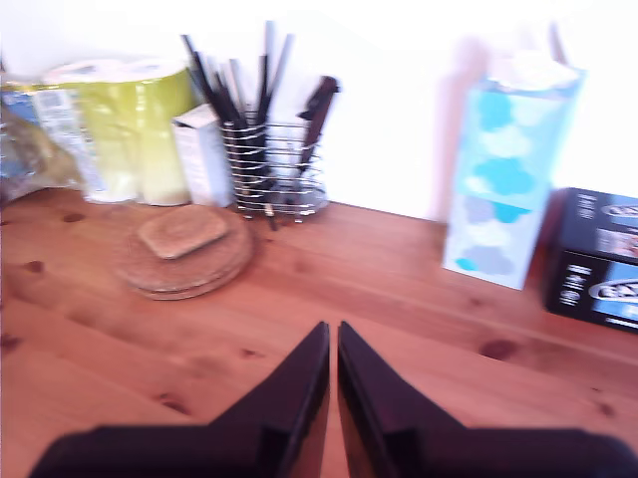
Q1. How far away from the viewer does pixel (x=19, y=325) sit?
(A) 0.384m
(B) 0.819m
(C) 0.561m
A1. C

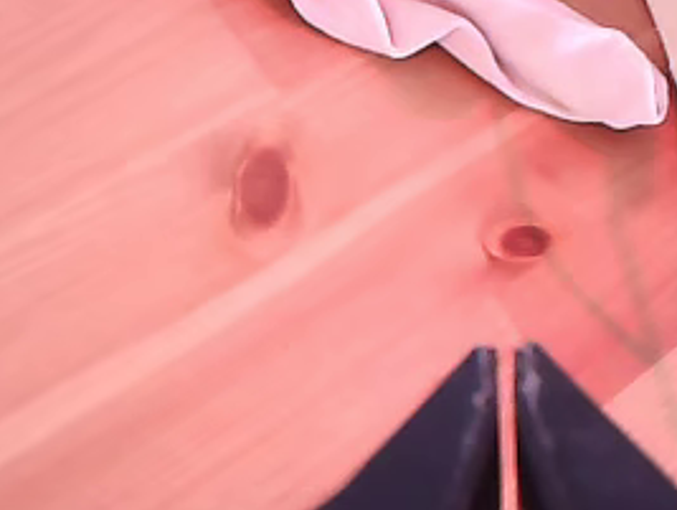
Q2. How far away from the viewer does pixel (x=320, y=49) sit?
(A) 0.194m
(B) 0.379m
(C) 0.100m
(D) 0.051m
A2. B

